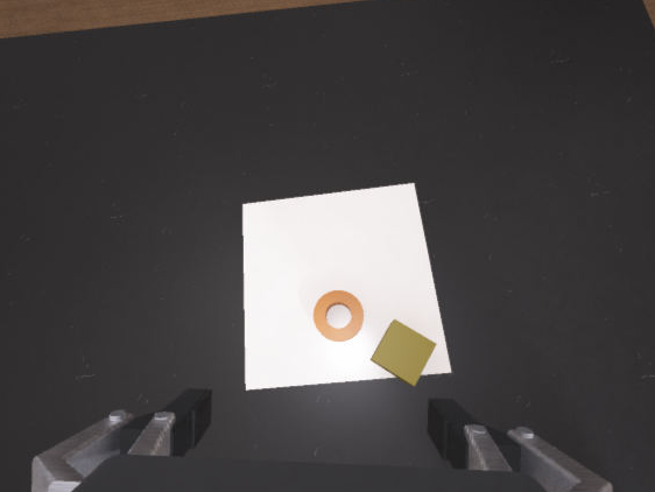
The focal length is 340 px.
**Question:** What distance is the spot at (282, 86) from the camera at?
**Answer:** 57.4cm

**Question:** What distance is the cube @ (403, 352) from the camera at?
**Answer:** 37.4cm

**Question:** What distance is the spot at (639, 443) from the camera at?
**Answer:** 37.6cm

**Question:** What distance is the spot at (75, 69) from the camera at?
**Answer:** 62.4cm

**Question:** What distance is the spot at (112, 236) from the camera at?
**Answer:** 50.4cm

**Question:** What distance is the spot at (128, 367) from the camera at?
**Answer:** 43.8cm

